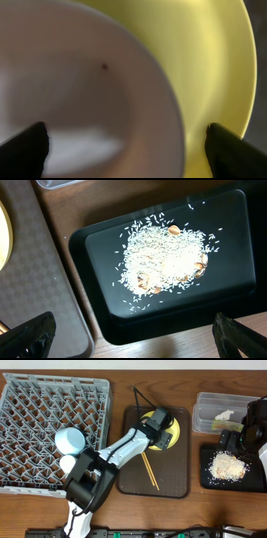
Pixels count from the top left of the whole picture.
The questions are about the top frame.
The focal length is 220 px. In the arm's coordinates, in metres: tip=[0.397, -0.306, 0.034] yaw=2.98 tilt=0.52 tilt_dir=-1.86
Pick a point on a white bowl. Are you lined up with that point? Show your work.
White bowl: at (43, 85)
Going straight down, the gripper lands at: (119, 124)
Offset right in the picture ≈ -0.041 m
Offset up in the picture ≈ 0.021 m
Picture right, in the arm's axes = (cos(yaw), sin(yaw)) = (cos(2.98), sin(2.98)) = (-0.987, 0.161)
Picture up, in the arm's axes = (-sin(yaw), cos(yaw)) = (-0.161, -0.987)
Move = offset right × picture right + offset up × picture up = -0.041 × (-0.987, 0.161) + 0.021 × (-0.161, -0.987) = (0.037, -0.027) m
Target = tip + move = (0.397, -0.306) + (0.037, -0.027) = (0.434, -0.333) m
Length of the move = √(0.037² + (-0.027)²) = 0.046 m
Lined up (within 0.02 m)? 0.046 ≥ 0.02, so no
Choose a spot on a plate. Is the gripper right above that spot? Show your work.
Plate: at (189, 26)
Going straight down, the gripper lands at: (119, 124)
Offset right in the picture ≈ 0.042 m
Offset up in the picture ≈ 0.057 m
Picture right, in the arm's axes = (cos(yaw), sin(yaw)) = (cos(2.98), sin(2.98)) = (-0.987, 0.161)
Picture up, in the arm's axes = (-sin(yaw), cos(yaw)) = (-0.161, -0.987)
Move = offset right × picture right + offset up × picture up = 0.042 × (-0.987, 0.161) + 0.057 × (-0.161, -0.987) = (-0.051, -0.049) m
Target = tip + move = (0.397, -0.306) + (-0.051, -0.049) = (0.346, -0.355) m
Length of the move = √((-0.051)² + (-0.049)²) = 0.071 m
Lined up (within 0.02 m)? 0.071 ≥ 0.02, so no
